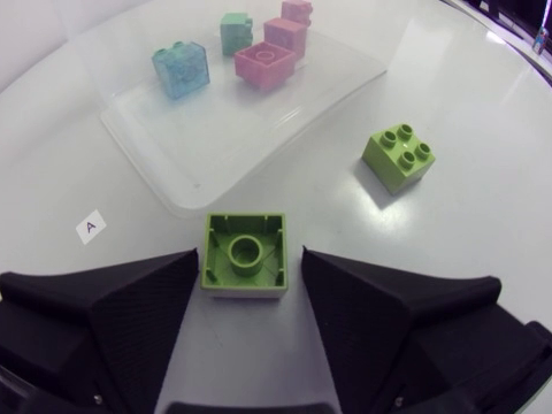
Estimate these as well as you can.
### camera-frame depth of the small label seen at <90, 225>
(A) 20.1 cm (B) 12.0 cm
(B) 12.0 cm

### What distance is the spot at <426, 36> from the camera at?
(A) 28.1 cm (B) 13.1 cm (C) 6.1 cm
(A) 28.1 cm

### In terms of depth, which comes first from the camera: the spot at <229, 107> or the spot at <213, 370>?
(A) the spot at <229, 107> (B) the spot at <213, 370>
(B) the spot at <213, 370>

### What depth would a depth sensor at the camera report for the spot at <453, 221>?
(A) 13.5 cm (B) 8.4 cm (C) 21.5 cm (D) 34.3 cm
(A) 13.5 cm

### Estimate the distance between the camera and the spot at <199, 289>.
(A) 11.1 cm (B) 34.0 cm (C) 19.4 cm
(A) 11.1 cm

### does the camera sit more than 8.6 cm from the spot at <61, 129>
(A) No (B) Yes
(B) Yes

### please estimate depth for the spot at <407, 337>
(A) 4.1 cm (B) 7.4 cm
(A) 4.1 cm

